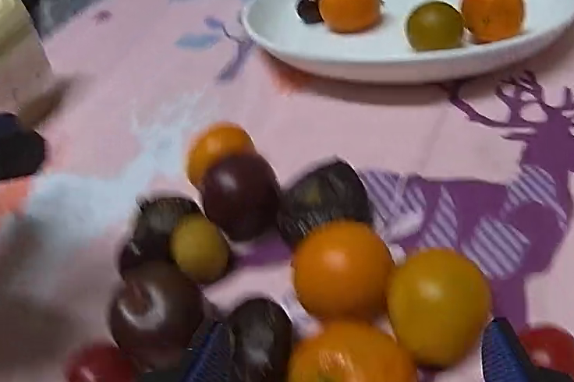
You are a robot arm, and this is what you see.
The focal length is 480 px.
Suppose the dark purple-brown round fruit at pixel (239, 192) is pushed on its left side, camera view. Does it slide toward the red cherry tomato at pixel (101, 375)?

no

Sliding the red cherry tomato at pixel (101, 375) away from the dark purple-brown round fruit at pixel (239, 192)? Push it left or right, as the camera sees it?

left

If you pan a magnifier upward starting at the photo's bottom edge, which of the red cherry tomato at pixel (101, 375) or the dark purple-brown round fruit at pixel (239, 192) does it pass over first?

the red cherry tomato

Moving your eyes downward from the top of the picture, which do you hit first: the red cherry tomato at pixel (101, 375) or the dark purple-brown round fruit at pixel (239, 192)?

the dark purple-brown round fruit

